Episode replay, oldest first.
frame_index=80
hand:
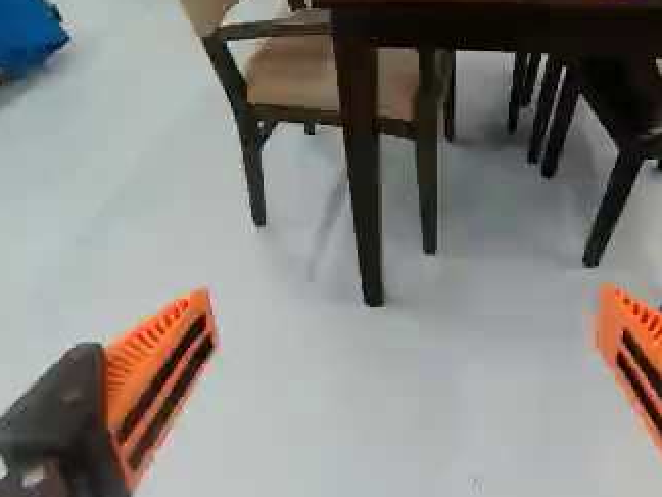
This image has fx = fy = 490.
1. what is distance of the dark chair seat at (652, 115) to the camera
89.5 cm
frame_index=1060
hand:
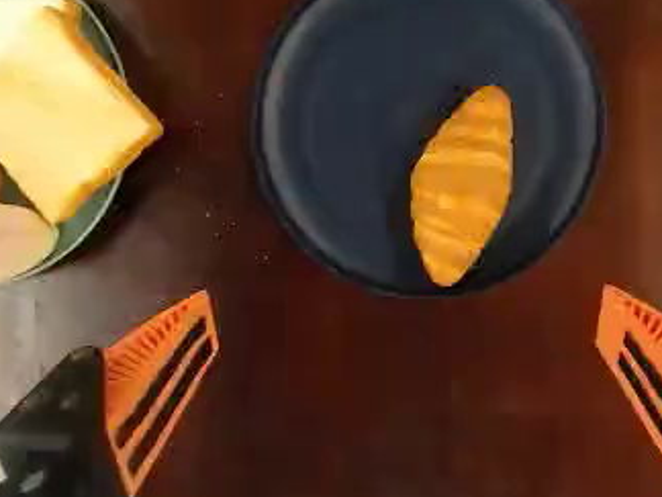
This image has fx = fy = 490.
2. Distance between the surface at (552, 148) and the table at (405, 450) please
26.1 cm
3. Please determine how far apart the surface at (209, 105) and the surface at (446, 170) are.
19.9 cm
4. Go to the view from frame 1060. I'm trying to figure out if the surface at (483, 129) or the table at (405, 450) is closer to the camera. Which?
the surface at (483, 129)
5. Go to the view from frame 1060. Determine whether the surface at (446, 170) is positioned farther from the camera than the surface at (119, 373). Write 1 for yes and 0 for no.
1
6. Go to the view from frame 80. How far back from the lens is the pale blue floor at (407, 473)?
91.6 cm
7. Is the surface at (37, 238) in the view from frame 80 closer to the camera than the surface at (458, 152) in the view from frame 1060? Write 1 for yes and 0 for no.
0
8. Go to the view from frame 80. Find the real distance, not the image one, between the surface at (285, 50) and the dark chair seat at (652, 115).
81.9 cm
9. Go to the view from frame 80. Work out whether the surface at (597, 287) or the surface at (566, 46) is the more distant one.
the surface at (597, 287)
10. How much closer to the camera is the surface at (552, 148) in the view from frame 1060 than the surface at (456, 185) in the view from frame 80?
108.6 cm
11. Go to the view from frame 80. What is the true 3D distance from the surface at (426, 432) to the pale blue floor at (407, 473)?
8.2 cm
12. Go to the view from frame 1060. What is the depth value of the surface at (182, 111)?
40.1 cm
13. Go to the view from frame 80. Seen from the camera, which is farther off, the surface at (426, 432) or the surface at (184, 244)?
the surface at (184, 244)
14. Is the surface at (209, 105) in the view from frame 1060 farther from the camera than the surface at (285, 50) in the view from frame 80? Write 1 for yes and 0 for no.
0
